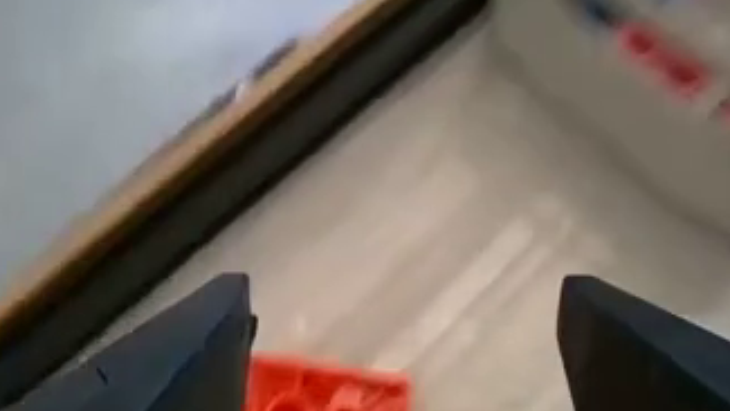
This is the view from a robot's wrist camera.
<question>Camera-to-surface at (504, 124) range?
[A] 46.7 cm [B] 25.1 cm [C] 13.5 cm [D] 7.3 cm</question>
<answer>B</answer>
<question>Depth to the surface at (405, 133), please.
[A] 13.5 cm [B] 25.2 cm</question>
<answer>B</answer>
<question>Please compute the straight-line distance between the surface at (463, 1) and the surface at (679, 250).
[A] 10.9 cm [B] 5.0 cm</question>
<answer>A</answer>
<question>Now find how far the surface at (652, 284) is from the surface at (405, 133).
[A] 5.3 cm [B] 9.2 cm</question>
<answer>B</answer>
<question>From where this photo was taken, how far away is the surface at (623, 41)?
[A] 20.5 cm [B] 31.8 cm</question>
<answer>A</answer>
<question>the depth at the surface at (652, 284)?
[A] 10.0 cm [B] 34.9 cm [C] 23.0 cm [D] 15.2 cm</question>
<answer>C</answer>
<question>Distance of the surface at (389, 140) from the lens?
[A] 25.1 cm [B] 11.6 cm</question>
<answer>A</answer>
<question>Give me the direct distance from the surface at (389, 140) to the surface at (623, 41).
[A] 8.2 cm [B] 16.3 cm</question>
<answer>A</answer>
